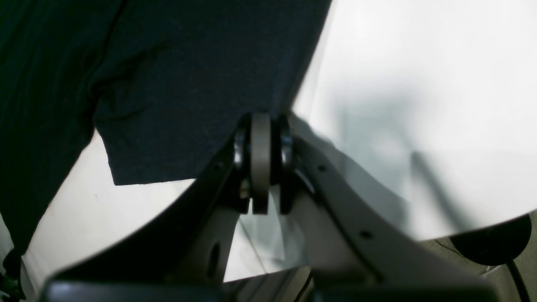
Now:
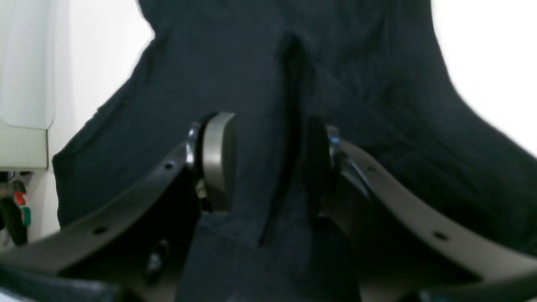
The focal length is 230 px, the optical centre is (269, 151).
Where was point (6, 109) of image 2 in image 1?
out of view
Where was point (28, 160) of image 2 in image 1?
out of view
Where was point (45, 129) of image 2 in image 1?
out of view
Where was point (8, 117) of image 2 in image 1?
out of view
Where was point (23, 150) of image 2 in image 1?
out of view
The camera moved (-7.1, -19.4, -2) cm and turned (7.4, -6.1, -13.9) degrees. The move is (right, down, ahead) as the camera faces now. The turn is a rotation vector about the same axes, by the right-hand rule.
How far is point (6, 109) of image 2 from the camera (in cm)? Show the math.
Same point in image 1: out of view, so can't triangulate
Estimated depth ~ 50.7 cm
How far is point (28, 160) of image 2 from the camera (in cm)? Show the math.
Same point in image 1: out of view, so can't triangulate
Estimated depth ~ 52.4 cm
